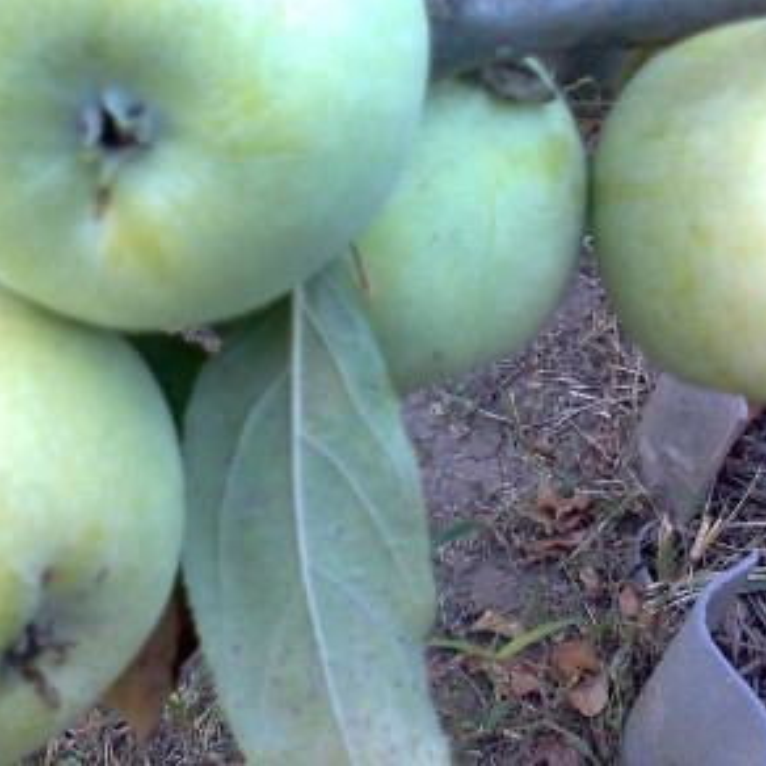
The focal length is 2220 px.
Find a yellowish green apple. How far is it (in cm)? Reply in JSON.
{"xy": [140, 43], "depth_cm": 28.6}
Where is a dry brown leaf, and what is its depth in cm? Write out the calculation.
Location: (150, 675)
Opposite edges: (132, 730), (179, 596)
Span in pixels = √((179 − 132)² + (730 − 596)²) = 142 px
Real span ≈ 2.3 cm
Distance from the camera = focal length × real span ÷ span in pixels = 2220 × 2.3 ÷ 142 = 36.0 cm
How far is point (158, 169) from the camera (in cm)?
29.3
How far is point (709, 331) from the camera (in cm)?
35.7
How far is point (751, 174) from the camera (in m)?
0.349
